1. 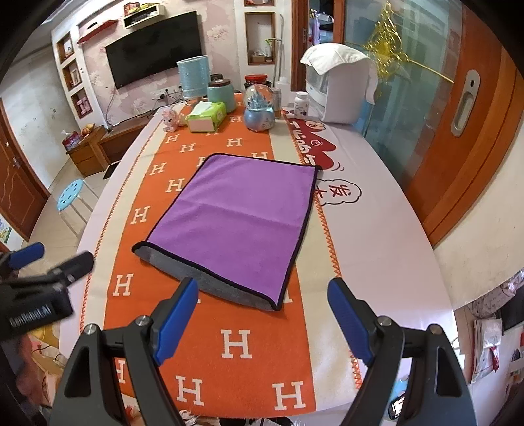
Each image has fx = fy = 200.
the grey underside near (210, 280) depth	0.298 m
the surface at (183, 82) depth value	0.639 m
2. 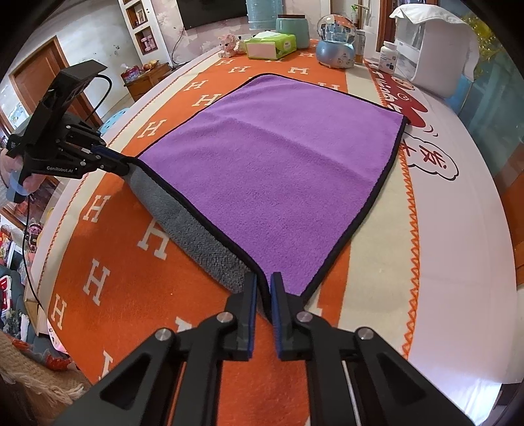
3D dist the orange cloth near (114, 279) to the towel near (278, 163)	0.221 m
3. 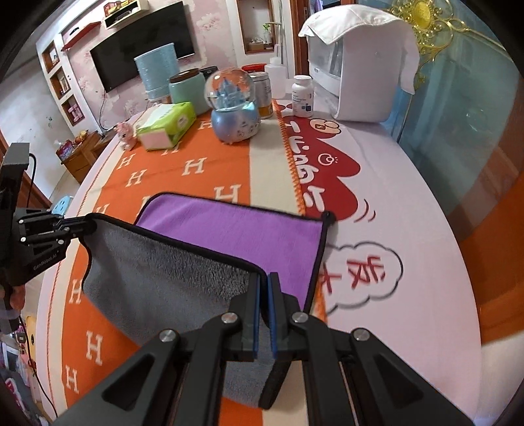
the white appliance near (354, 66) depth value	0.267 m
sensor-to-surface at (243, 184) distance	0.315 m
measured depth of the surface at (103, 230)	0.190 m
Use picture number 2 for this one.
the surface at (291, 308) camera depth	0.088 m
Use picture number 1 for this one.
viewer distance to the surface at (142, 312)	0.284 m
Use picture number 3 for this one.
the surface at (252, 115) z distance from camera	0.345 m
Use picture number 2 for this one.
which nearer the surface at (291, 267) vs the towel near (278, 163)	the surface at (291, 267)
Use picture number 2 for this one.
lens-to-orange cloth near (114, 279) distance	0.170 m
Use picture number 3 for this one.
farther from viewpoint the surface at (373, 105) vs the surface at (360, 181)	the surface at (373, 105)
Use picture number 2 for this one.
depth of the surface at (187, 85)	0.377 m
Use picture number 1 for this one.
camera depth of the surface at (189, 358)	0.243 m
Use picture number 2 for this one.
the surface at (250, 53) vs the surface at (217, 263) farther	the surface at (250, 53)
